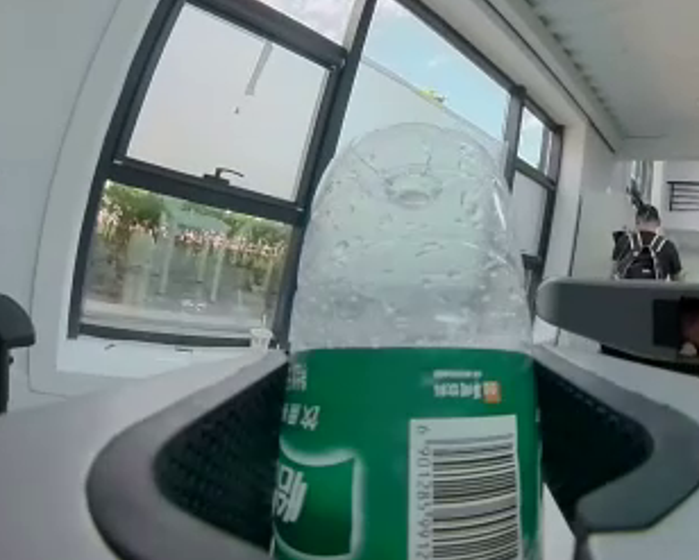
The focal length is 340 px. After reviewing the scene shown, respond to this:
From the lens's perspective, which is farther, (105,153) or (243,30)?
(243,30)

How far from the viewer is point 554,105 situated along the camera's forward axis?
2.54 metres

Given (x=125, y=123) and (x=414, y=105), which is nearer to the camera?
(x=125, y=123)

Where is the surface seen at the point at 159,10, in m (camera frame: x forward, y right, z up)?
(1.018, -0.803, 1.000)

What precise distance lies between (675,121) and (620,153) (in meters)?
0.89

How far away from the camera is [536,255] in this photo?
306.7 centimetres

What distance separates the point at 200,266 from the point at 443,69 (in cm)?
194.6

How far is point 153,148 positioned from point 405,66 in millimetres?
1495

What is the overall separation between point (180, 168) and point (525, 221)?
2783mm

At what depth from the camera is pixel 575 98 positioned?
246.0 centimetres

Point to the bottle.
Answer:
(414, 477)

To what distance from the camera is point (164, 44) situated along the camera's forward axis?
1100 mm

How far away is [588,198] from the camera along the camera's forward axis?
2.73 metres

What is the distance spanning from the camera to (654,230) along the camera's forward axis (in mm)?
1883

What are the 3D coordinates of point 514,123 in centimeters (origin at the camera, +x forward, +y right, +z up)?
(243.5, 137.5, 127.9)

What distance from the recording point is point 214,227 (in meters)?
1.48

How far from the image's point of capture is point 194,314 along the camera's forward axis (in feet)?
5.02

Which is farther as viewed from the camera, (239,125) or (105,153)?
(239,125)
